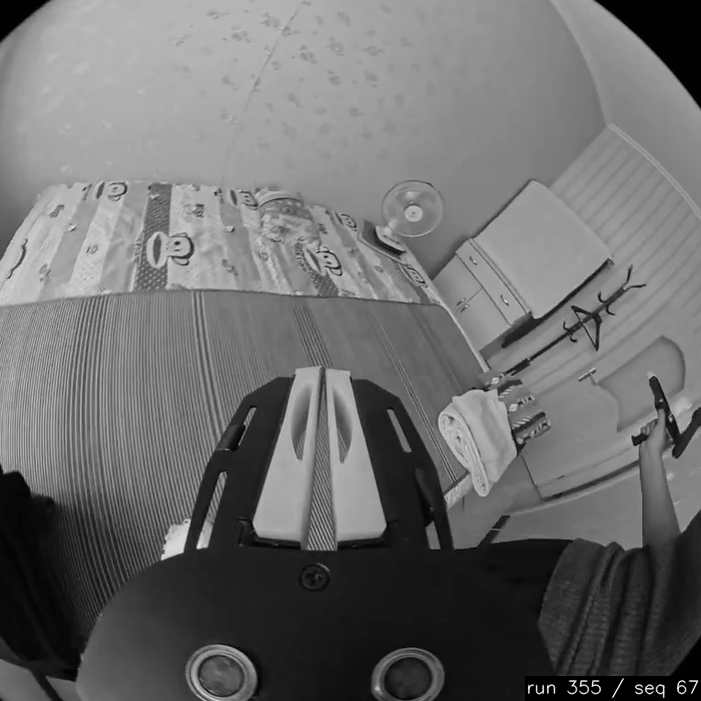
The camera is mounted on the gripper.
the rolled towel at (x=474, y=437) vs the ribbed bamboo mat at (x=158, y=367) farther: The rolled towel.
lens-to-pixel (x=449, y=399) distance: 0.95 metres.
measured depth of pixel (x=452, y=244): 2.33 metres.
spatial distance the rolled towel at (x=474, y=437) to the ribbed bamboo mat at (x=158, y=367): 0.94 metres.
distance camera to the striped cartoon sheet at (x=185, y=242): 0.76 metres.
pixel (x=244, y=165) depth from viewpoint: 1.04 metres.
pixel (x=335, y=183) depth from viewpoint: 1.36 metres.
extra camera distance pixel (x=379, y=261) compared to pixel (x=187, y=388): 0.89 metres.
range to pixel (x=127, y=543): 0.26 metres.
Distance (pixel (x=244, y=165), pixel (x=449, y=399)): 1.43 metres.
